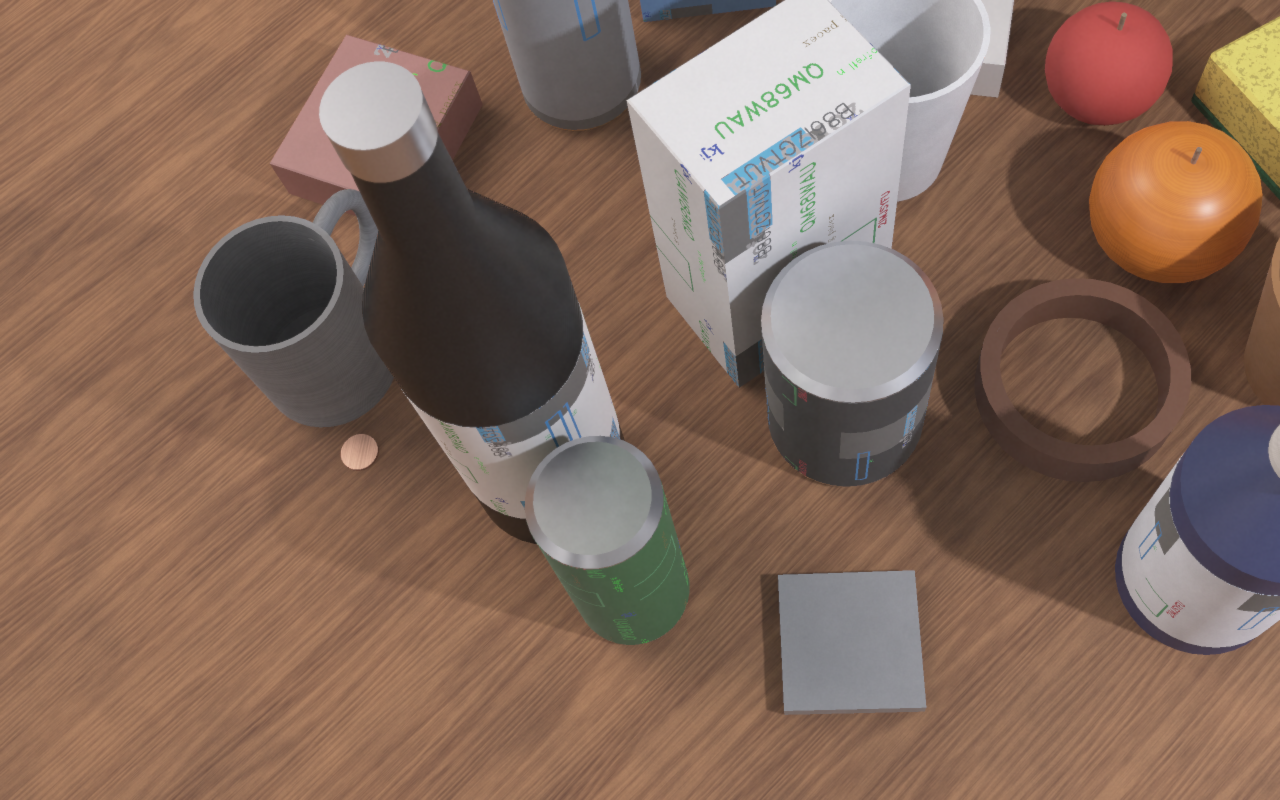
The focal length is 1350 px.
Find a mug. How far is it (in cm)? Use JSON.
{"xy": [283, 299], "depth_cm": 68.4}
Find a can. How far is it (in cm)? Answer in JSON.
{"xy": [609, 537], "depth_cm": 50.0}
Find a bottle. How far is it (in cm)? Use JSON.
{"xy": [464, 298], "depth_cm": 44.6}
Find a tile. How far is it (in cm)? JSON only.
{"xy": [851, 643], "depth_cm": 59.9}
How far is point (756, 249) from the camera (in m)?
0.55
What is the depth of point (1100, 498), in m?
0.62
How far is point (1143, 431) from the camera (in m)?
0.61
